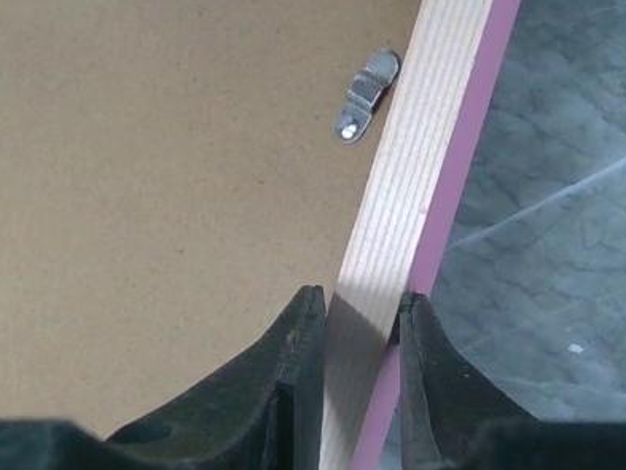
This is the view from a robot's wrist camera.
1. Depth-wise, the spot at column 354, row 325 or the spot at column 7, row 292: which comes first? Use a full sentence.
From the camera's viewpoint, the closer of the spot at column 354, row 325 and the spot at column 7, row 292 is the spot at column 354, row 325.
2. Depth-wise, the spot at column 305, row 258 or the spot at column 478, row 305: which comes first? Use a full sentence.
From the camera's viewpoint, the closer of the spot at column 305, row 258 and the spot at column 478, row 305 is the spot at column 305, row 258.
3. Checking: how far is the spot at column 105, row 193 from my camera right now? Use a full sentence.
The distance from the camera to the spot at column 105, row 193 is 225mm.
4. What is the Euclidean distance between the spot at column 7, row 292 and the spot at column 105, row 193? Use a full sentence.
The spot at column 105, row 193 lies at a distance from the spot at column 7, row 292 of about 48mm.
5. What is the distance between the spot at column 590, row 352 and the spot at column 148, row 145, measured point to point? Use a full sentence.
The spot at column 590, row 352 and the spot at column 148, row 145 are 158mm apart.
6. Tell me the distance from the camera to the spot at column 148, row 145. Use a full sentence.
From the viewpoint of this photo, the spot at column 148, row 145 is 220mm away.
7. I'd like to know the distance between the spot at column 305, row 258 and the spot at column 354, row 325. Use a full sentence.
The segment joining the spot at column 305, row 258 and the spot at column 354, row 325 has a length of 78mm.
